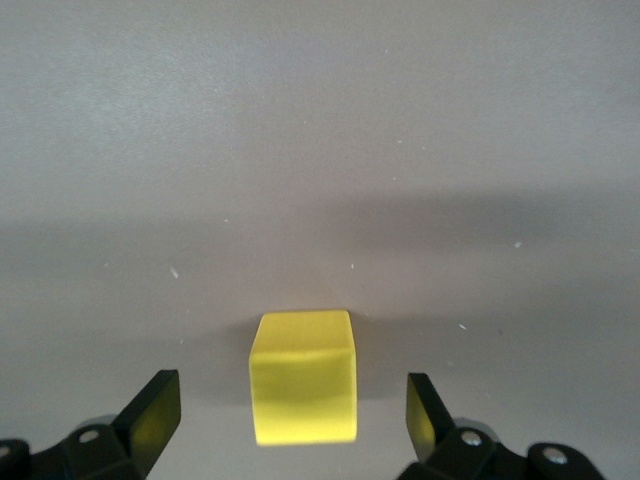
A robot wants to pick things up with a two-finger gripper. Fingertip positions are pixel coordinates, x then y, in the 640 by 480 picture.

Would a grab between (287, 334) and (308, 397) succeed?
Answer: No

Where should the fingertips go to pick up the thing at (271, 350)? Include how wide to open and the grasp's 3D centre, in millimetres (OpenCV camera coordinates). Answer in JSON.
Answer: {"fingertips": [[243, 367], [373, 365]], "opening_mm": 71, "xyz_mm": [-8, 68, 210]}

